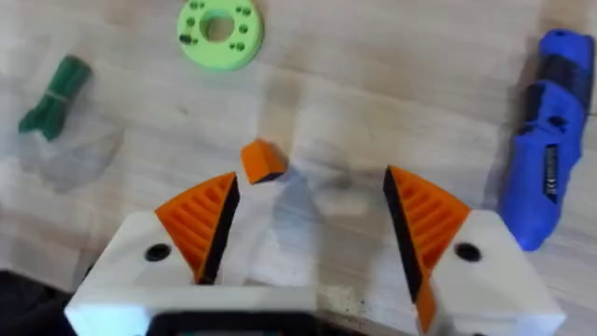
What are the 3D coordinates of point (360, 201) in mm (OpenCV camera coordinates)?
(59, 39, 349)

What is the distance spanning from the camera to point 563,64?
305 mm

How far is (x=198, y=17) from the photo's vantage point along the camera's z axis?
35.5 cm

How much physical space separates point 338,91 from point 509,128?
0.173 metres

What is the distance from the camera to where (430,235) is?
0.593ft

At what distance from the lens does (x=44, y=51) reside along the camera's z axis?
1.285 ft

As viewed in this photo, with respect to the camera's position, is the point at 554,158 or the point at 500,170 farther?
the point at 500,170

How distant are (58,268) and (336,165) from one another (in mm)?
330

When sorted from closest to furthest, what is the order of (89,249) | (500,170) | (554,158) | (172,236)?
(172,236), (554,158), (500,170), (89,249)

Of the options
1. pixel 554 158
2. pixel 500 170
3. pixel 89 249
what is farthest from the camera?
pixel 89 249

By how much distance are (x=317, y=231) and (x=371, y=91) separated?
0.508 feet

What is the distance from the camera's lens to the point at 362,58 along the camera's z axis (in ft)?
1.166

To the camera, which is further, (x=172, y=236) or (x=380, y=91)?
(x=380, y=91)

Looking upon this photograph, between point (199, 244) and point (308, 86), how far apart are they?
22.8 centimetres

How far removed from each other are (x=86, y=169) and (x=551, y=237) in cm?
48.8

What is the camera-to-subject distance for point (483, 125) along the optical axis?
0.339 meters

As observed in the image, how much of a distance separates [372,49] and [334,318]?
28.0cm

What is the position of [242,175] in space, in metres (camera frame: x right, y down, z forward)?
(-0.063, 0.012, 0.362)

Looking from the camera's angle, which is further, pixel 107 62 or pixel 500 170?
pixel 107 62

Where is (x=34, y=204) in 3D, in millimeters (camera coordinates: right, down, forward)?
(-303, 47, 386)

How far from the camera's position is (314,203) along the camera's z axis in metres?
0.354

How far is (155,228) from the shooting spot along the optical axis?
182mm

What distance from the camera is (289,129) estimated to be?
35.9 centimetres
